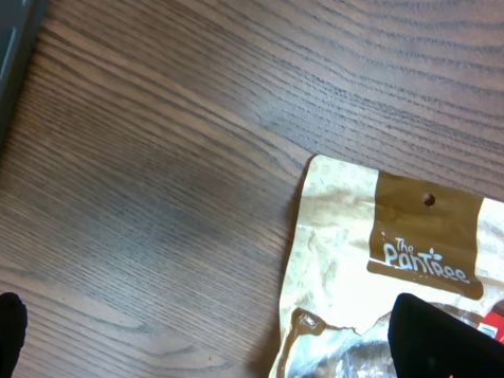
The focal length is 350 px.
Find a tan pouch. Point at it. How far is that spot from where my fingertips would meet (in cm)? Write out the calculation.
Where the fingertips would meet: pixel (198, 313), depth ≈ 9.5 cm
Tan pouch: pixel (398, 234), depth ≈ 20.6 cm
Forward = object depth - fingertip depth = 20.6 - 9.5 = 11.1 cm
Right of the fingertips ≈ 11.9 cm
Down from the fingertips ≈ -0.8 cm
Straight-line distance = √(forward² + right² + down²) = √(11.1² + 11.9² + (-0.8)²) = 16.3 cm
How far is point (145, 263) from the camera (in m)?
0.240
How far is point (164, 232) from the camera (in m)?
0.234
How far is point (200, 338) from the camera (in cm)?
25.4
